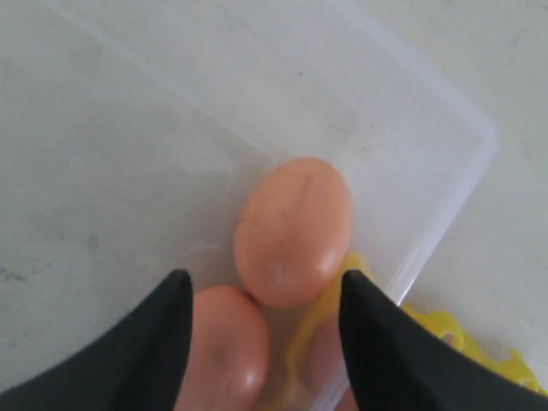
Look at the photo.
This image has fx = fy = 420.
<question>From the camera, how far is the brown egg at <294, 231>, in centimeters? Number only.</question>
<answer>14</answer>
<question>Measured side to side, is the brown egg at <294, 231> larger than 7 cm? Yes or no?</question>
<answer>No.</answer>
